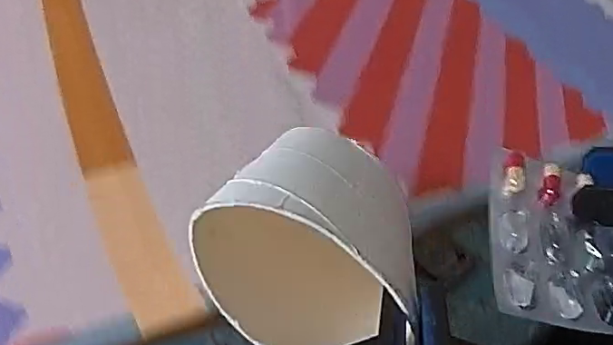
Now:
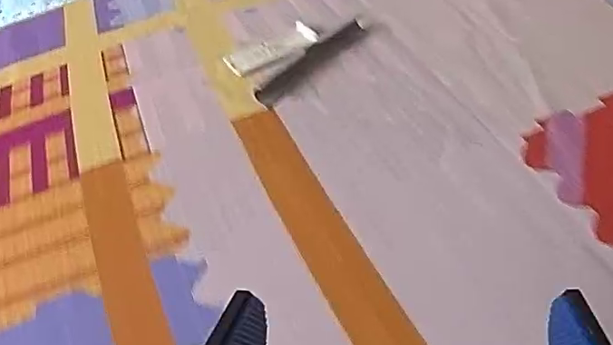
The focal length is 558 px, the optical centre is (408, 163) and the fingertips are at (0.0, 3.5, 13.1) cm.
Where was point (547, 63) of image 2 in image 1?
out of view
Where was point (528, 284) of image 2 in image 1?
[213, 83]
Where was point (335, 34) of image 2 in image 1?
out of view
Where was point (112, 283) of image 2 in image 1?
out of view
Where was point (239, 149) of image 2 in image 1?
out of view
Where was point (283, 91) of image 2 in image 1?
out of view
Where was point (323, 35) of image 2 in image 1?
out of view
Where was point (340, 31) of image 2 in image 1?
out of view
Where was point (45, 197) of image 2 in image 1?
out of view
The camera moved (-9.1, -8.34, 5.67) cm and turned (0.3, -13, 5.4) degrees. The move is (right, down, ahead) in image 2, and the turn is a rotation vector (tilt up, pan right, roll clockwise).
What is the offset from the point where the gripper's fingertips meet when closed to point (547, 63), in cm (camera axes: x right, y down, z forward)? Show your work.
Match in image 1: out of view, so can't triangulate
Depth ≈ 35.0 cm
Right of the camera ≈ 9.0 cm
Down from the camera ≈ -6.5 cm
From the fingertips = (right, down, depth) − fingertips = (9.0, -6.5, 35.0) − (0.0, 3.5, 13.1) = (9.0, -10.0, 21.9) cm
Is that point where the fingertips would close? no
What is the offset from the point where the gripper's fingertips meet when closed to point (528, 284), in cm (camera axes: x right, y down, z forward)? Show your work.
Match in image 1: (213, 83)
Lens distortion: too large to triangulate
Depth ≈ 23.1 cm
Right of the camera ≈ 5.1 cm
Down from the camera ≈ 5.2 cm
From the fingertips = (right, down, depth) − fingertips = (5.1, 5.2, 23.1) − (0.0, 3.5, 13.1) = (5.1, 1.7, 10.0) cm
Is that point where the fingertips would close? no
